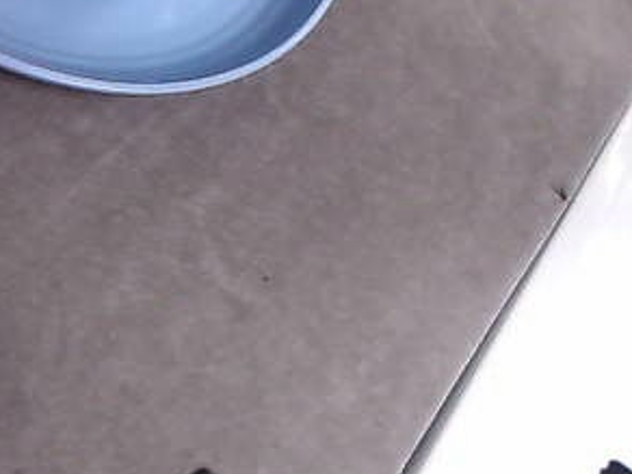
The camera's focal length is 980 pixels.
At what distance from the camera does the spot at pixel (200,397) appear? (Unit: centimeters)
The depth is 31.5 cm.

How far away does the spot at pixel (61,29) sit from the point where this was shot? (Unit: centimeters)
32.5 cm.

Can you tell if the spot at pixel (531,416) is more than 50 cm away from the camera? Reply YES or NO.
NO

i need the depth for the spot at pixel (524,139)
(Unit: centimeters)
42.0 cm, roughly.

